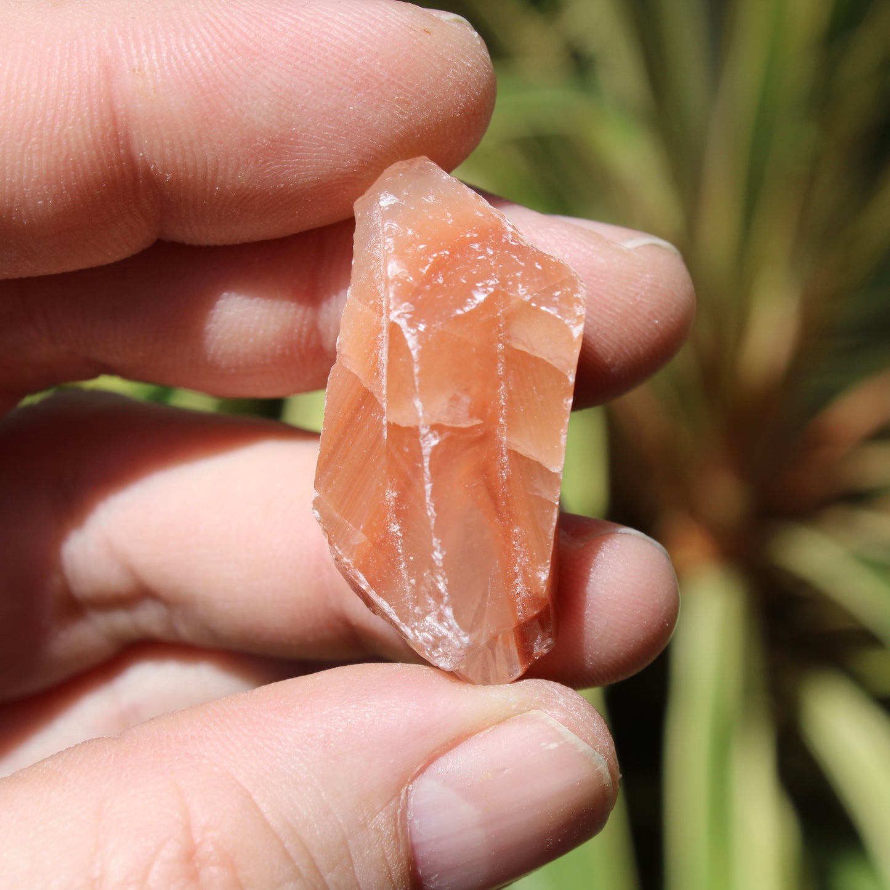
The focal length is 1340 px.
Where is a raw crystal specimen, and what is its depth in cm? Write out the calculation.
Pixel: (449, 424)
Edge pixels: (431, 161), (459, 674)
Apparent size = √((459 − 431)² + (674 − 161)²) = 514 px
True size ≈ 4.4 cm
Depth = focal length × true size / apparent size = 1340 × 4.4 / 514 = 11.5 cm
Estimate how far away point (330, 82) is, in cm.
12.1
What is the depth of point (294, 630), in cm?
13.7
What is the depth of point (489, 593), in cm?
11.4
